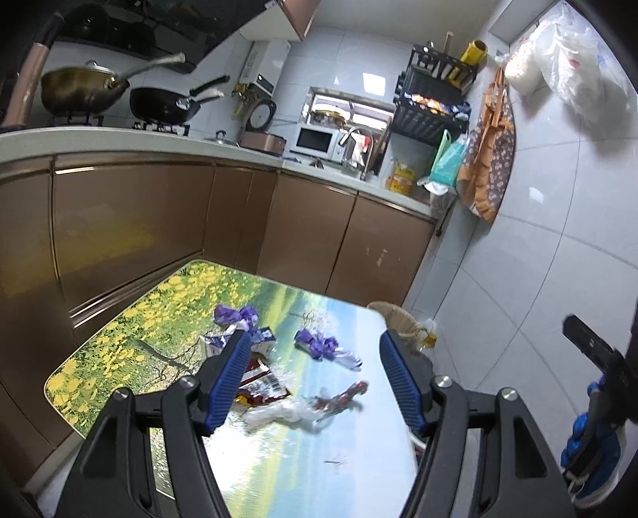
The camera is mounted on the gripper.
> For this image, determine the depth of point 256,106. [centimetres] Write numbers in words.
One hundred forty-three centimetres.
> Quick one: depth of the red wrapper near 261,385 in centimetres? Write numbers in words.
Thirty-four centimetres.
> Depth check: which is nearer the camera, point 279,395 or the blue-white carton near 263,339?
Point 279,395.
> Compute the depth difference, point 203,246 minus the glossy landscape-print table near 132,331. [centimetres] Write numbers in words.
Forty-nine centimetres.
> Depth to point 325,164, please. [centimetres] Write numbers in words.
One hundred seventy-one centimetres.
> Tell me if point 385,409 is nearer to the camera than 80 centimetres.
Yes.
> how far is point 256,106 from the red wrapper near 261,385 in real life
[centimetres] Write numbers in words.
One hundred seventy-six centimetres.
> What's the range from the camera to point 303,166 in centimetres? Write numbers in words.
One hundred twenty-five centimetres.
